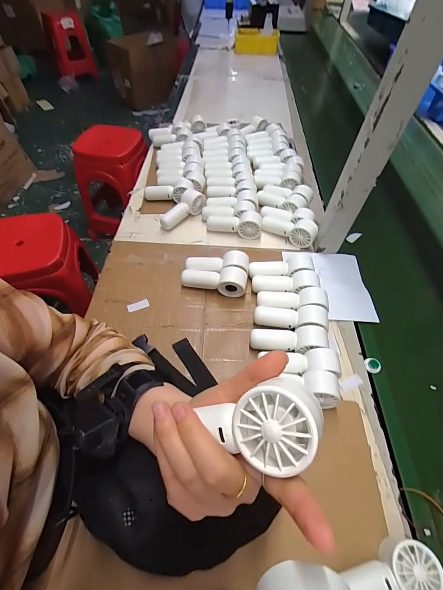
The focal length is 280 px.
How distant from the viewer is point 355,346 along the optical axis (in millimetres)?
446

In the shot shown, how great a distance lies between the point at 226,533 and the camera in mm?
251

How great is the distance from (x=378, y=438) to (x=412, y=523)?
0.287ft

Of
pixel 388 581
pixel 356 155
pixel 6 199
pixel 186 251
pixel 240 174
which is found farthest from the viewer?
pixel 6 199

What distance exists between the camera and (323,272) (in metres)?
0.534

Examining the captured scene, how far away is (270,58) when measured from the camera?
1.262m

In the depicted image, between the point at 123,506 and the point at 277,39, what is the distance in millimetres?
1738

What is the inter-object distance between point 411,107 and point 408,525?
49.3 cm

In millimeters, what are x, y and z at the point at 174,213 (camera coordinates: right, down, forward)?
(-97, -168, 572)

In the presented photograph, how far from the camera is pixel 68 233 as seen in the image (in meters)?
0.959

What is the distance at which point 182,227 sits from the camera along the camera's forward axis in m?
0.590

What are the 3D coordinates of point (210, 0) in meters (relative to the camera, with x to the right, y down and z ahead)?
(-0.073, -1.851, 1.763)

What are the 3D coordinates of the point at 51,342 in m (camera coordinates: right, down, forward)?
(-0.175, 0.049, 0.284)

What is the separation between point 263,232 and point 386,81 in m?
0.293

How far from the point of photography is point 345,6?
68.91 inches

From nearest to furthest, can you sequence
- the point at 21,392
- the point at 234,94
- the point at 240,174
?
the point at 21,392 < the point at 240,174 < the point at 234,94

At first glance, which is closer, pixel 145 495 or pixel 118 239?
pixel 145 495

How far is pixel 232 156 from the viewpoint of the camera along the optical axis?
688 millimetres

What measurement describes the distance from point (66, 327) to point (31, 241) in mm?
789

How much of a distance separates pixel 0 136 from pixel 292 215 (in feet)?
5.741

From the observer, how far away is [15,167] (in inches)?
62.65

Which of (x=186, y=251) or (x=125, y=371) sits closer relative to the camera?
(x=125, y=371)

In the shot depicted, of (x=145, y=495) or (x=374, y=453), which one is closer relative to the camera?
(x=145, y=495)
